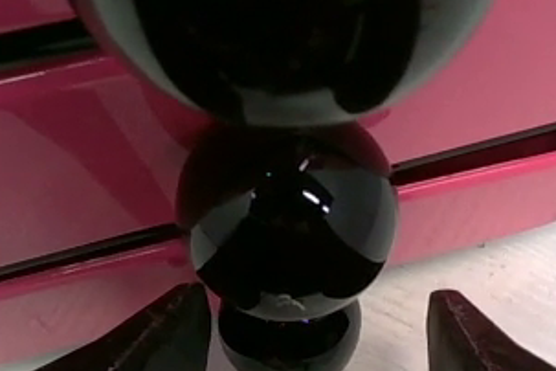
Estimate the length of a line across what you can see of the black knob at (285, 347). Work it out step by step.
Real span: about 2.7 cm
Opposite edges: (225, 348), (355, 346)
Span in the image = sqrt((355 - 225)^2 + (348 - 346)^2) = 130 px
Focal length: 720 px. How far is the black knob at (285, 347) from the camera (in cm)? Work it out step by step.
Distance = focal length * real span / span in the image = 720 * 2.7 / 130 = 15.0 cm
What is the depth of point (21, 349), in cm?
16.2
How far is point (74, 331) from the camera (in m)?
0.160
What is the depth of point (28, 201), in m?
0.099
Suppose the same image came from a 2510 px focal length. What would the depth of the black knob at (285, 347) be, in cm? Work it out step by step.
Distance = focal length * real span / span in the image = 2510 * 2.7 / 130 = 52.1 cm
